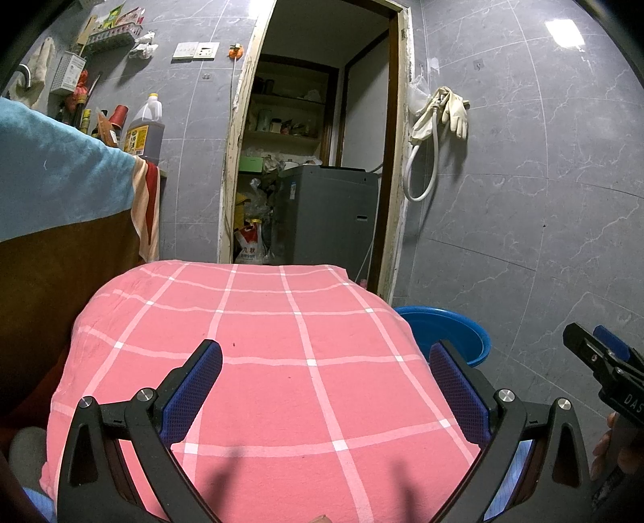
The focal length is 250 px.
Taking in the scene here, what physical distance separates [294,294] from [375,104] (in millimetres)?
1606

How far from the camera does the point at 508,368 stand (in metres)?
0.620

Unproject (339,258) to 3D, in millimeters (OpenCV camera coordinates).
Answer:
(89, -72, 1410)

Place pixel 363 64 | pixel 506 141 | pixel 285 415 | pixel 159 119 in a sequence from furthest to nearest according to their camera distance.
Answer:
pixel 363 64 → pixel 506 141 → pixel 159 119 → pixel 285 415

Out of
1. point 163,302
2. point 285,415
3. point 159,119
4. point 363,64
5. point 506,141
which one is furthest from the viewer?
point 363,64

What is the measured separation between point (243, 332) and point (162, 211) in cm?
68.2

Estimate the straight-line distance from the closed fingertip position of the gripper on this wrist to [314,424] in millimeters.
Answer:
90

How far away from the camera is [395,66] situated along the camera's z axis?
0.894m

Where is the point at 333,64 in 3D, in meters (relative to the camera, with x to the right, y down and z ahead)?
(0.090, -1.978, 1.739)

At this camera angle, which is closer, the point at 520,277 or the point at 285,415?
the point at 285,415

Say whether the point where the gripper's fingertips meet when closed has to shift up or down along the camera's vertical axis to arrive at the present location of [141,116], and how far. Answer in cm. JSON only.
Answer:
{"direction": "up", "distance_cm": 49.0}

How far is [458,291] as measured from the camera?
87.0 cm

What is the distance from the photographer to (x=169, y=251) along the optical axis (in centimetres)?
74.1

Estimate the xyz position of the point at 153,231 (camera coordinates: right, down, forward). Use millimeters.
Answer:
(-480, -112, 572)

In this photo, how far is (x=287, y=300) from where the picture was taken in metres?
0.387

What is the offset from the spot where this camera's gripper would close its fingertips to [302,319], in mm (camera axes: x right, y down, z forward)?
(-27, 27, 186)

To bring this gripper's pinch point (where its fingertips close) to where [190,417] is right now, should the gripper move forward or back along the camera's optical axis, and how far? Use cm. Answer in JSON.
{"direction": "back", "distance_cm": 5.8}

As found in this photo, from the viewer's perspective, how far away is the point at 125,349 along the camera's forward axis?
0.184m

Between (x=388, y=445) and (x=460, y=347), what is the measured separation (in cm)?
48.8

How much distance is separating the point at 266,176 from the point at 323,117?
900mm

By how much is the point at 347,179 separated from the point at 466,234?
28.88 inches

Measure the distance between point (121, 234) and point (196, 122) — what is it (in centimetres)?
51.0

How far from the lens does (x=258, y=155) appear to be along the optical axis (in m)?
1.892

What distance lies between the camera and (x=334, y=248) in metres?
1.382

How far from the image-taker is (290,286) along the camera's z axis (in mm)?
459
